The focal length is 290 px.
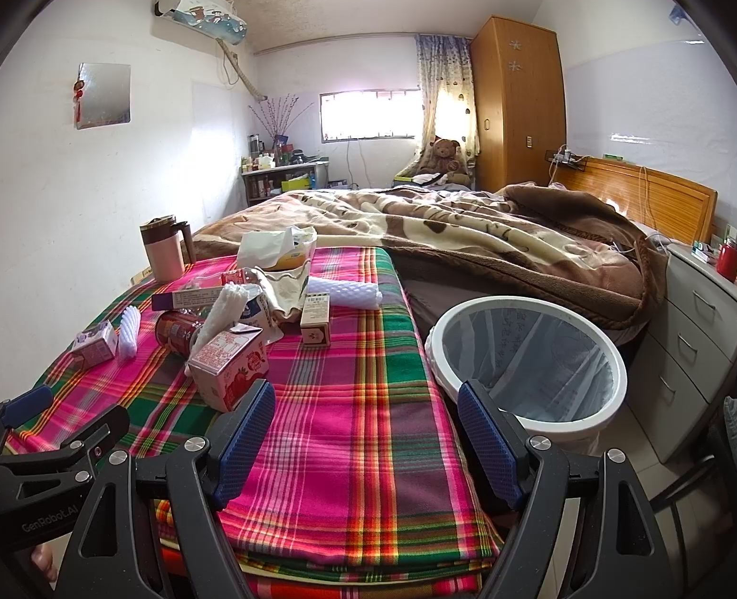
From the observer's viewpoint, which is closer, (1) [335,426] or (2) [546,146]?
(1) [335,426]

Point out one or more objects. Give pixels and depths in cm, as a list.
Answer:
- strawberry carton (231,370): 21.4 cm
- white bin (532,365): 38.3 cm
- brown blanket (466,242): 76.2 cm

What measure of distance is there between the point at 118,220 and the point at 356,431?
1.610 m

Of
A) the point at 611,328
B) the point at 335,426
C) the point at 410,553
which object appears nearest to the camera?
the point at 410,553

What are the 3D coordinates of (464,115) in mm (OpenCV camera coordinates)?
(893, -1707, 2220)

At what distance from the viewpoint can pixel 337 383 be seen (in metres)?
0.261

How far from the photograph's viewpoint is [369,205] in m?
1.275

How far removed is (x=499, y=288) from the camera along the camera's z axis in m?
0.608

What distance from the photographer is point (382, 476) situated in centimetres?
17.3

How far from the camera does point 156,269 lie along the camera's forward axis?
1.637 feet

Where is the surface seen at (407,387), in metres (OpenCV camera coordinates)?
(0.035, 0.078, 0.252)

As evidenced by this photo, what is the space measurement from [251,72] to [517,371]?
3.183 meters

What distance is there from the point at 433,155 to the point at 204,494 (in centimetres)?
278.5

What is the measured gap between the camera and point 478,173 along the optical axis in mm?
2422

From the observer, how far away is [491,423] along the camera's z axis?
8.3 cm

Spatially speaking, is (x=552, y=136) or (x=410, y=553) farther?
(x=552, y=136)

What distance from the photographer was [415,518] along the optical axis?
0.470 ft

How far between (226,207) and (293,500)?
2.435 meters
